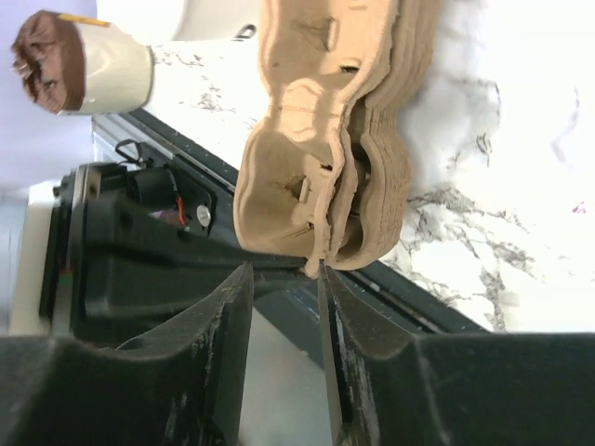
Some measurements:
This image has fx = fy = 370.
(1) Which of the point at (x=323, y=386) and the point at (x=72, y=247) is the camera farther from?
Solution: point at (x=323, y=386)
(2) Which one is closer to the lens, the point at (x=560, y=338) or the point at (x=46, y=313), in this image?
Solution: point at (x=560, y=338)
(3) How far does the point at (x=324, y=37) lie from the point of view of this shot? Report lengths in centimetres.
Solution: 25.1
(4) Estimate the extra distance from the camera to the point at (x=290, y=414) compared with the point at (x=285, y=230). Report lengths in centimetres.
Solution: 19.8
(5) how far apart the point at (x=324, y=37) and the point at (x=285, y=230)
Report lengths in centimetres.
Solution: 13.9
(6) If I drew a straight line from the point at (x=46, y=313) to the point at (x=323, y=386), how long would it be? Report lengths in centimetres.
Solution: 33.2
